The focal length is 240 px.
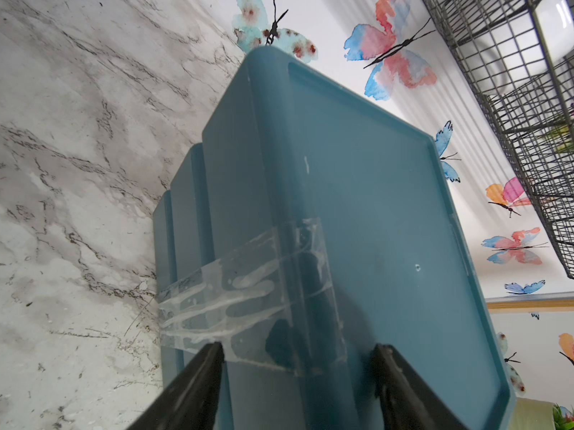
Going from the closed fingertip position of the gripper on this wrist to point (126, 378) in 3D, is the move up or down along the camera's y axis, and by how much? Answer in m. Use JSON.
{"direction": "down", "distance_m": 0.083}

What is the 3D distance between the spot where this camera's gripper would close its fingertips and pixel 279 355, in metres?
0.017

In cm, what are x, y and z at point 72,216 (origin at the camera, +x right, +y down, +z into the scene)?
(-19.5, 0.2, 22.8)

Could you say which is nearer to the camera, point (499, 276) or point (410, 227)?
point (410, 227)

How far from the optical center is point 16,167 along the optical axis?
0.216 meters

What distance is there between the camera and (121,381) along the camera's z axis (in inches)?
8.46

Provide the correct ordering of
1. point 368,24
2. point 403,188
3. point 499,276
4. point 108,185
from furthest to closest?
point 499,276 > point 368,24 > point 108,185 > point 403,188

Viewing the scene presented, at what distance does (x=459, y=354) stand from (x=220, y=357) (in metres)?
0.139

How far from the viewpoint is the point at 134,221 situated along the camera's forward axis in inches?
10.12

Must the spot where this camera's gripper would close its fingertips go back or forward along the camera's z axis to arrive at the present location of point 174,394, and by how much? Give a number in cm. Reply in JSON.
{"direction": "back", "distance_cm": 2.6}

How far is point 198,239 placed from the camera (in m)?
0.152

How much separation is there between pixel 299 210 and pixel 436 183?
0.160 meters

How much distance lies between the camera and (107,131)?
0.875ft

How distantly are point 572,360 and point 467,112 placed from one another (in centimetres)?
67.1

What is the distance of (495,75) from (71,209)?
412 millimetres

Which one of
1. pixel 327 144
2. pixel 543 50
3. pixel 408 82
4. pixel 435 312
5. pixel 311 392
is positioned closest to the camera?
pixel 311 392

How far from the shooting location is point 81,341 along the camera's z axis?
20.7 centimetres

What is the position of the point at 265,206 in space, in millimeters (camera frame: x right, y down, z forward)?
(-8, -3, 94)

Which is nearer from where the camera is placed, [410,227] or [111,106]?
[410,227]

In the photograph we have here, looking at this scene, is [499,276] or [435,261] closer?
[435,261]

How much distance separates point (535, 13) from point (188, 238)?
0.292 m

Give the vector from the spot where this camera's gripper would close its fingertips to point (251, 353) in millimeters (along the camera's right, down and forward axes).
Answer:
(-18, 0, 2)

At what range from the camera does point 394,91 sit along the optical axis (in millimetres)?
418

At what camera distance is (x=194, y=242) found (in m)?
0.157

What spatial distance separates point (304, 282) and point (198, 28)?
44.8 cm

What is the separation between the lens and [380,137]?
0.505 ft

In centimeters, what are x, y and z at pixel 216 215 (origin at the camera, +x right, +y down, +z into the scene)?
(-3.8, 0.1, 13.3)
